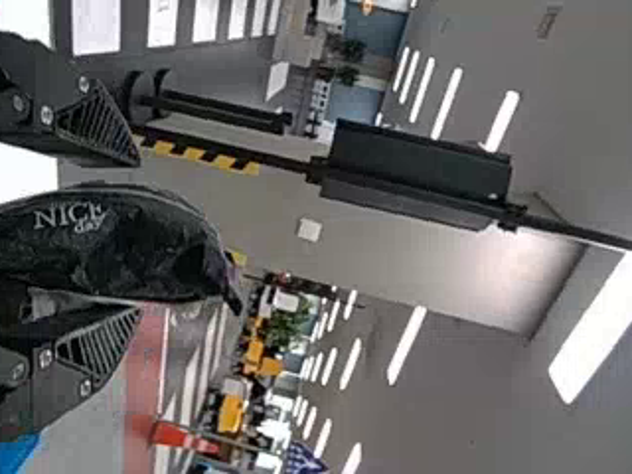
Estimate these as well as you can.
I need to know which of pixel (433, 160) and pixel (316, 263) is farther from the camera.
Pixel (316, 263).
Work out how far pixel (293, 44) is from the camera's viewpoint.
646 cm.
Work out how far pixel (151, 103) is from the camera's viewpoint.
240 cm.
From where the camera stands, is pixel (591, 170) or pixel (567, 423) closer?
Pixel (567, 423).
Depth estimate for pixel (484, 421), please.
316 cm.
